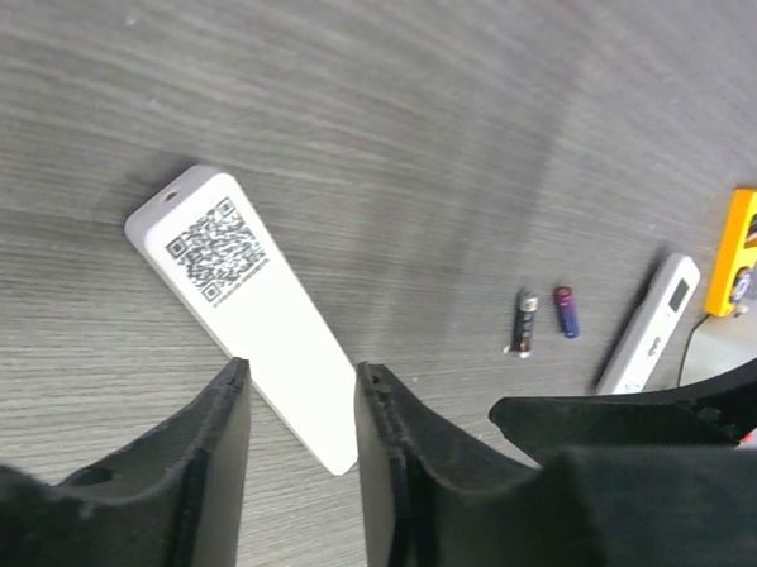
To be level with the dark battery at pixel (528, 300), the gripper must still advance 129 millimetres.
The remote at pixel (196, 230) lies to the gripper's left.
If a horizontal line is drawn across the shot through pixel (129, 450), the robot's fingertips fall above it.
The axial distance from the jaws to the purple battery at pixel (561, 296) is 148 millimetres.
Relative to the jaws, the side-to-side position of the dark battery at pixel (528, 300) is 127 millimetres right.
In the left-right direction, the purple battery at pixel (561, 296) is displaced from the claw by 158 millimetres right.
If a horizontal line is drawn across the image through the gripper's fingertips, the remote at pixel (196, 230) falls above it.
